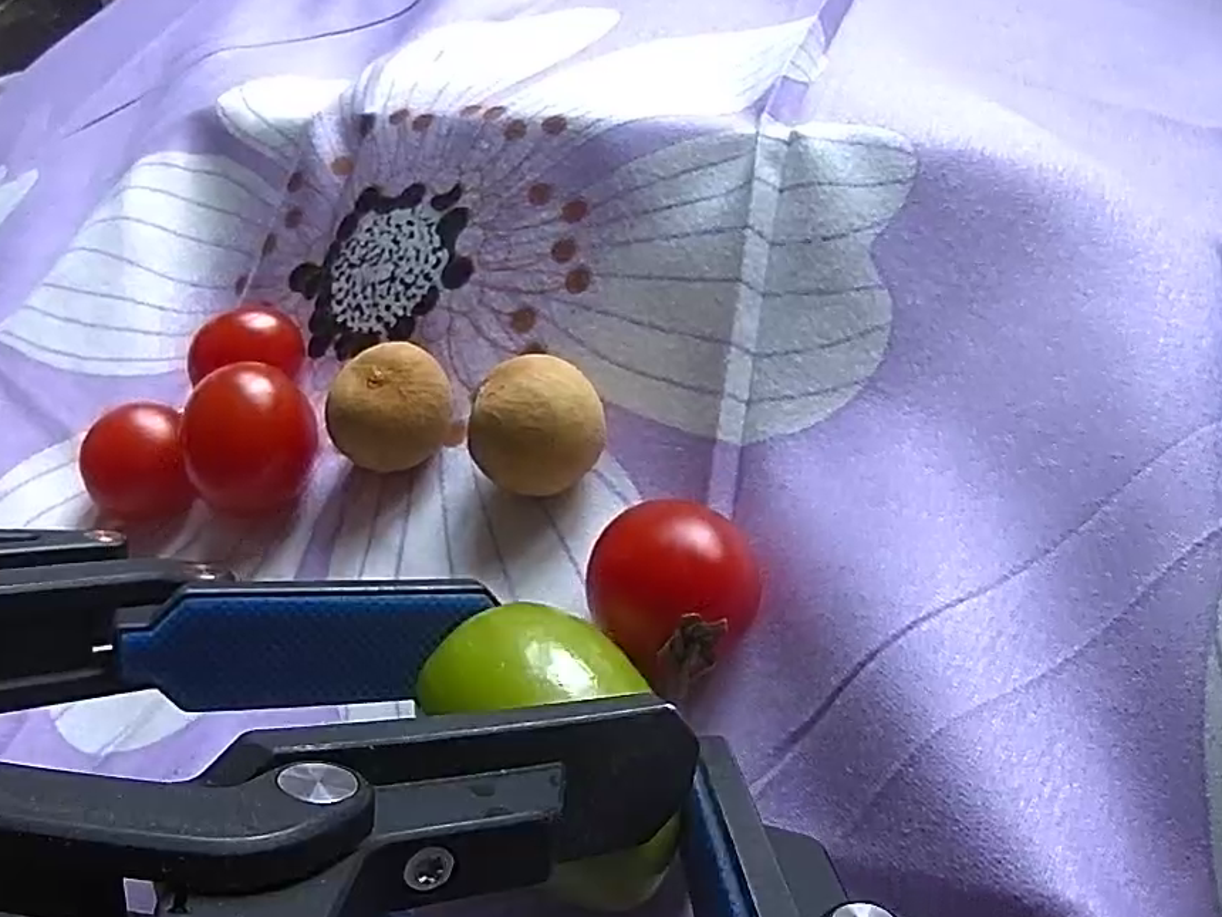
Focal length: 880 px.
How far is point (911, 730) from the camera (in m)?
0.107
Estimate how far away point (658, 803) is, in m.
0.100
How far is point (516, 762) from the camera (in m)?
0.085
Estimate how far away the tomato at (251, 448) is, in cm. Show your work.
Physical size ≈ 3.1 cm
Opposite edges: (251, 361), (251, 515)
Size in the image = 515 − 361 = 154 px
Distance from the camera = focal length × physical size / size in the image = 880 × 3.1 / 154 = 17.7 cm
